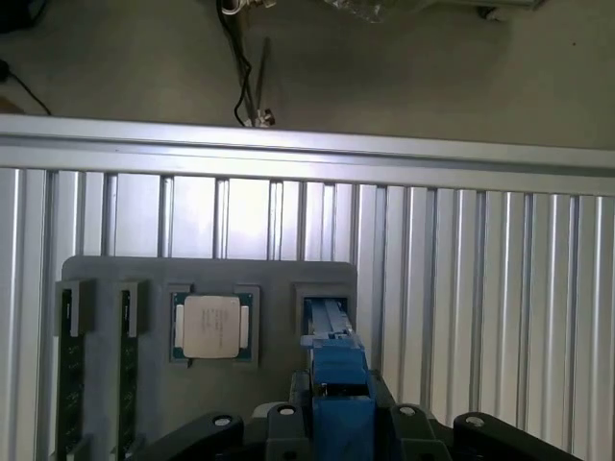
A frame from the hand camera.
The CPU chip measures 3.7 cm across.
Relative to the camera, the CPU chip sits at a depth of 25.1 cm.
